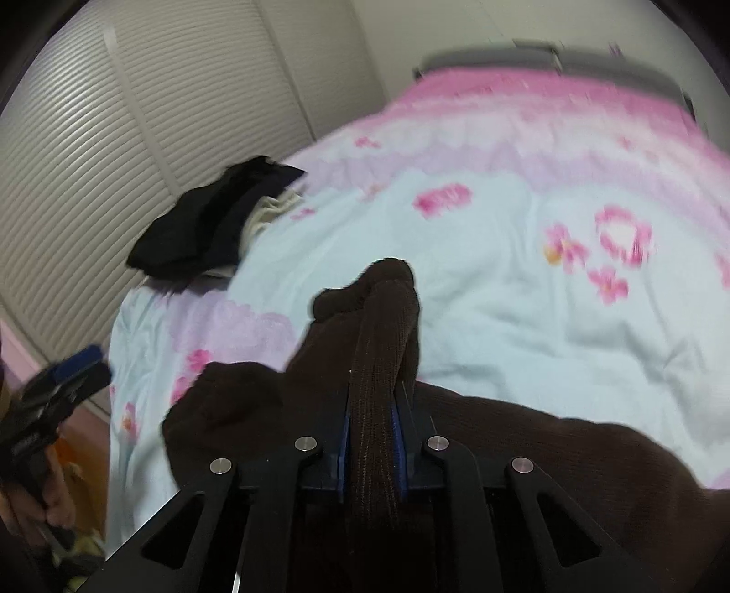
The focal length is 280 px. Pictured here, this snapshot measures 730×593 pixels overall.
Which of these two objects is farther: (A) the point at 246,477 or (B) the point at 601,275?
(B) the point at 601,275

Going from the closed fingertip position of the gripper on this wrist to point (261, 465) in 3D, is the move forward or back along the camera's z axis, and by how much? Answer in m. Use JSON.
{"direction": "back", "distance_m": 0.061}

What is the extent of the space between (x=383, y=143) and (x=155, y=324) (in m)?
0.585

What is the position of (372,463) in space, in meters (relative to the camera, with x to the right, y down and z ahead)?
(0.001, 0.051, 0.086)

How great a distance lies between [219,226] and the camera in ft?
1.167

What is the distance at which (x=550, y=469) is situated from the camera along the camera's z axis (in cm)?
10.0

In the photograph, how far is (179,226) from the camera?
364 mm

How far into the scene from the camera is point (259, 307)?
29.5 centimetres

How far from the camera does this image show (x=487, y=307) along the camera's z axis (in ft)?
0.659

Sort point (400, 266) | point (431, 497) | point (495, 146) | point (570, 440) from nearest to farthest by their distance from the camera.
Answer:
point (431, 497) < point (570, 440) < point (400, 266) < point (495, 146)

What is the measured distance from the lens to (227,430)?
0.159 m

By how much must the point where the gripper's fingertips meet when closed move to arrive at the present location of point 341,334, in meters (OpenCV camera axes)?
(-0.017, -0.025, 0.033)

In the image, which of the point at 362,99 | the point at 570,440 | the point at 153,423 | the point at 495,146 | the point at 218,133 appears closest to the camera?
the point at 570,440

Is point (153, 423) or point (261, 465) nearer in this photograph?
point (261, 465)

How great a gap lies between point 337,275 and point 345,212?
0.521 ft

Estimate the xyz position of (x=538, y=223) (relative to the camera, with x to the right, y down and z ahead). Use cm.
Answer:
(16.1, -8.5, 22.2)

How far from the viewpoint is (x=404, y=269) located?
162 millimetres

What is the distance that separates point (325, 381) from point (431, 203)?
22.2 cm

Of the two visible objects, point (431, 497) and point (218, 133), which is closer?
point (431, 497)

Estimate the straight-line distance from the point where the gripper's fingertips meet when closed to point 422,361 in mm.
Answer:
78

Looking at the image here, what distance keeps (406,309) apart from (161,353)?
36.9cm

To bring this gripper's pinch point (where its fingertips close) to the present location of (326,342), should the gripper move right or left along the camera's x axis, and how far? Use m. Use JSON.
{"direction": "left", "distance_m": 0.026}

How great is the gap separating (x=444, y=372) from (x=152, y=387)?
0.356 meters

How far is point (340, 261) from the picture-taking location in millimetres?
289

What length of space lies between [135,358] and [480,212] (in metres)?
0.506

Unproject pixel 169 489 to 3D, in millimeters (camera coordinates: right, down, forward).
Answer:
(-157, 138, 145)

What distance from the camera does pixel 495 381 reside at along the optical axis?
17.0 cm
